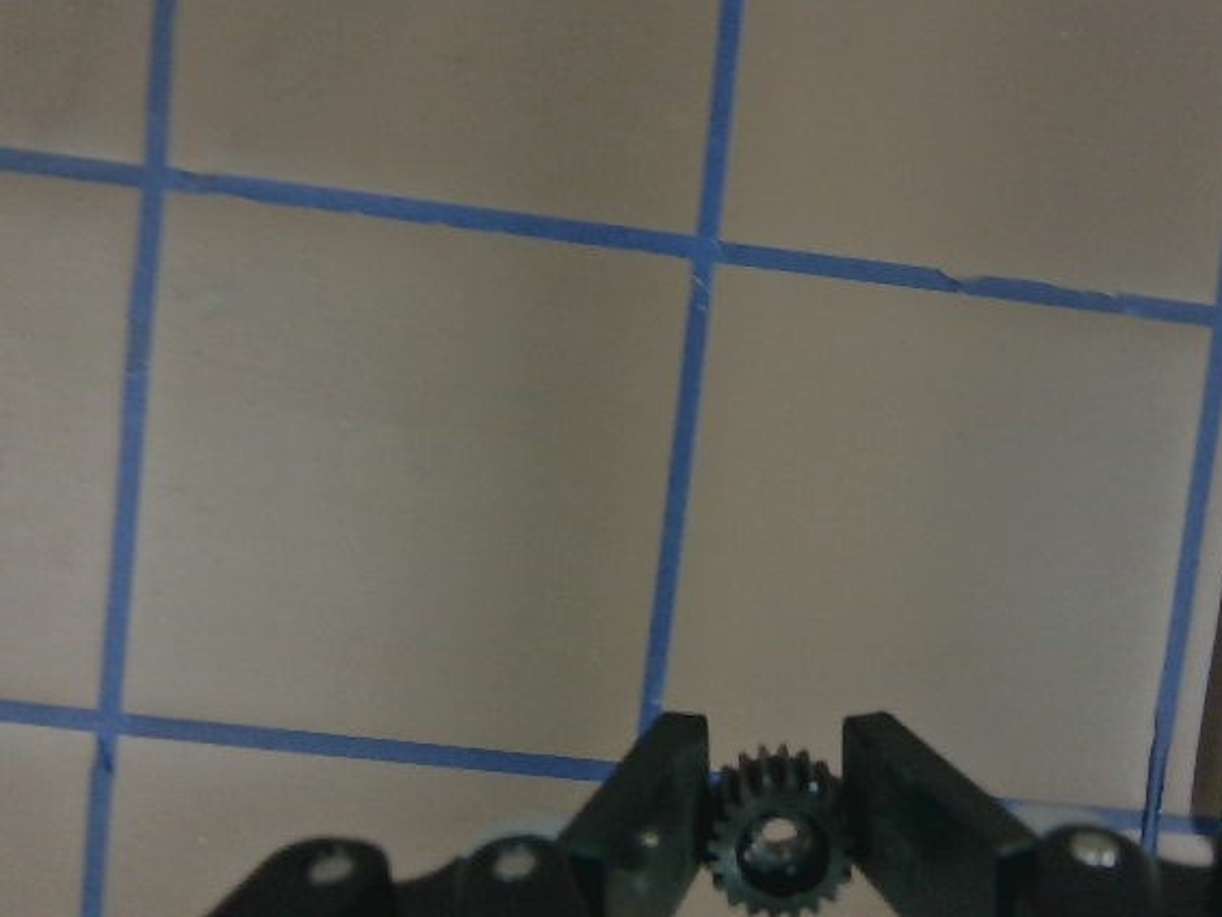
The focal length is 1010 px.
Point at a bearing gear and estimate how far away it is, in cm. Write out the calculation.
Location: (776, 846)
Edges: (711, 830), (843, 830)
Size in pixels = 843 − 711 = 132 px
Real size ≈ 1.9 cm
Depth = focal length × real size / size in pixels = 1010 × 1.9 / 132 = 14.5 cm
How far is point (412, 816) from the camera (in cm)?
45.8
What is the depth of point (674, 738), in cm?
14.2
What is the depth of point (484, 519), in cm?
44.9
